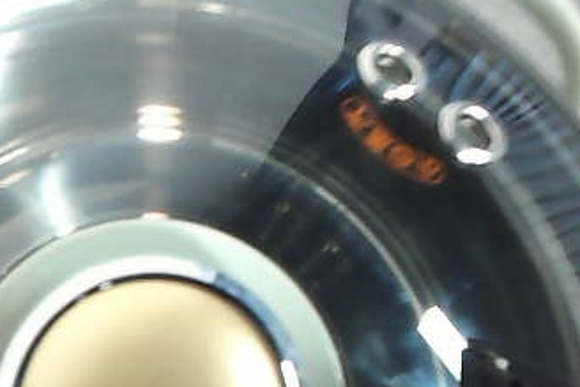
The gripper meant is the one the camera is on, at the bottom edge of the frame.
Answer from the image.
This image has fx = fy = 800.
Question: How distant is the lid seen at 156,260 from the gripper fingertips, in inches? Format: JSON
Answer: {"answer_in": 0.8}

